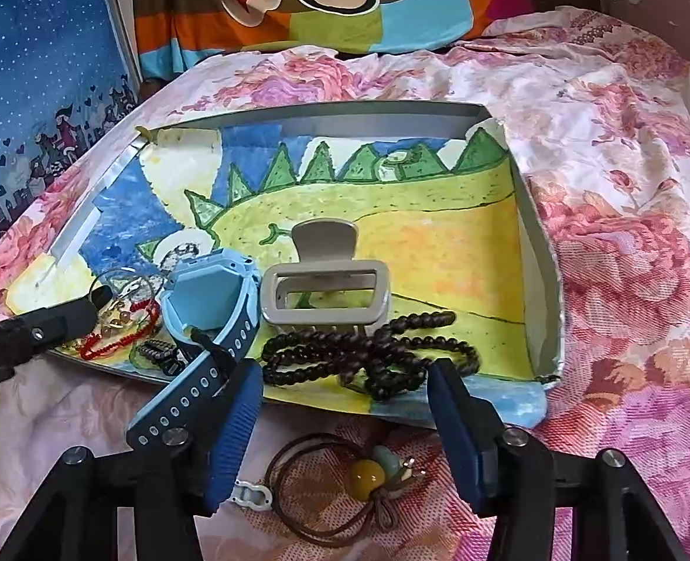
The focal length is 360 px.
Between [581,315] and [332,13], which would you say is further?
[332,13]

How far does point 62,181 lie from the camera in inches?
16.11

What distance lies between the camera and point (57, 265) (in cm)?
22.5

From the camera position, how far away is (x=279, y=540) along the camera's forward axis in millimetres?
130

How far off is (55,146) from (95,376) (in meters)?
0.959

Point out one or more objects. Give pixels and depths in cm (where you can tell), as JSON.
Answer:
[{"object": "dark wooden bead bracelet", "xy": [374, 348]}, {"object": "brown cord necklace", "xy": [333, 489]}, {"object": "light blue plastic watch", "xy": [213, 301], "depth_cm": 17.6}, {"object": "pink floral sheet", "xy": [661, 289]}, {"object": "shallow grey metal tray", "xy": [544, 254], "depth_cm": 16.6}]

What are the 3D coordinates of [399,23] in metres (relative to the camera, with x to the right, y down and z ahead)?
(0.174, -0.797, 0.905)

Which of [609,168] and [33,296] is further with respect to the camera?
[609,168]

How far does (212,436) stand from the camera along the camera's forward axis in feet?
0.252

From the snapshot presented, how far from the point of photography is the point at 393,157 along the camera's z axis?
0.271 m

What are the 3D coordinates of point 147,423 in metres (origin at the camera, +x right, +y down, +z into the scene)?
(-0.071, 0.052, 0.109)

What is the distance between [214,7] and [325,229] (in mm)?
1274

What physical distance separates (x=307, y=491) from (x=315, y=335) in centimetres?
7.9

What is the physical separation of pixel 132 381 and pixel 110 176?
0.221m

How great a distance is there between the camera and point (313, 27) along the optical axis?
0.914 metres

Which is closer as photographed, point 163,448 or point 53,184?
point 163,448

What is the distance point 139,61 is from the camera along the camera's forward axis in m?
1.020

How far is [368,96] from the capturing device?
1.761 ft
